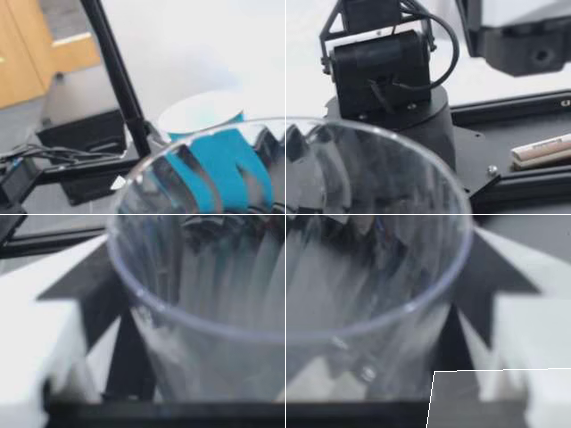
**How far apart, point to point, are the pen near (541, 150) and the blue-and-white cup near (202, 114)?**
361 millimeters

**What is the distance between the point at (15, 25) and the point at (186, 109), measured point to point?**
3127 millimeters

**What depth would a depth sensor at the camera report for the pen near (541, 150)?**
588 millimeters

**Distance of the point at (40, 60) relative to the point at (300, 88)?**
3032 millimeters

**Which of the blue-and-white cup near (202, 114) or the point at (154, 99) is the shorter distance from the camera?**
the blue-and-white cup near (202, 114)

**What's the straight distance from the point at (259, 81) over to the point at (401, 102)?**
327 millimeters

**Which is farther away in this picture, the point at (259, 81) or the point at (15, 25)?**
the point at (15, 25)

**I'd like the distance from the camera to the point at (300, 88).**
848 millimeters

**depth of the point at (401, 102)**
552 millimeters

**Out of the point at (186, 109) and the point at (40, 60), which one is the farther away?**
the point at (40, 60)

